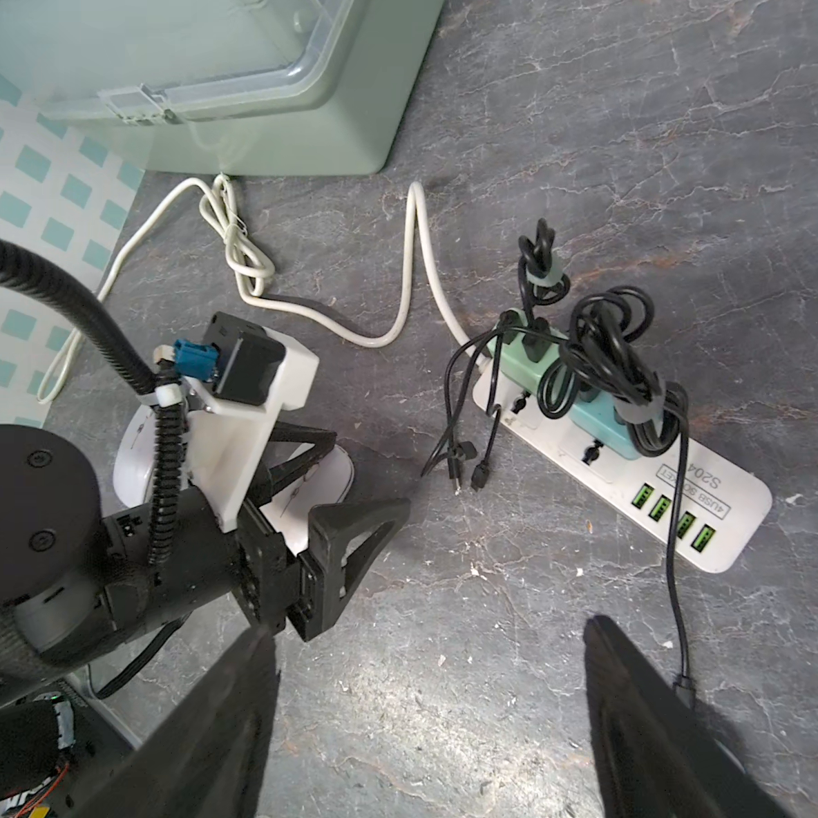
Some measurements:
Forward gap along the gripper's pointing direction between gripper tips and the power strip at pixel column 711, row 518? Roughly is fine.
About 0.12 metres, forward only.
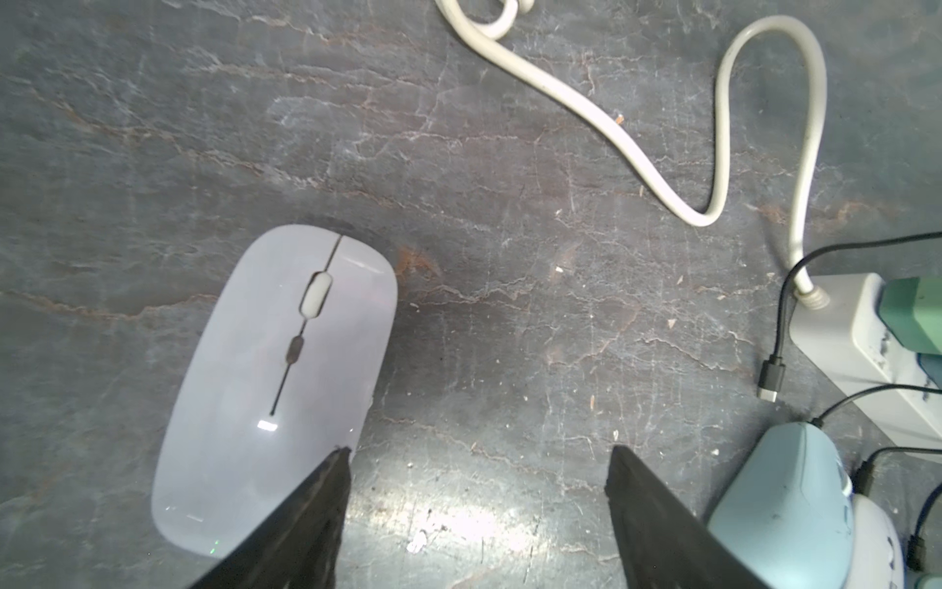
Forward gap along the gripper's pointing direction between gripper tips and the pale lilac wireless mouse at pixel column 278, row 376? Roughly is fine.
About 0.02 metres, forward only.
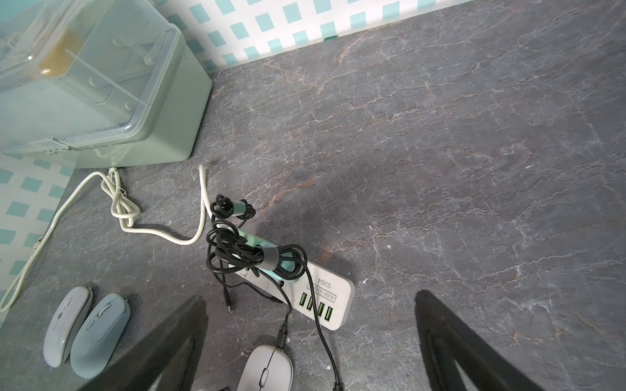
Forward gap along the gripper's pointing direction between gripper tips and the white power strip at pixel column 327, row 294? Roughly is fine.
About 0.11 metres, forward only.
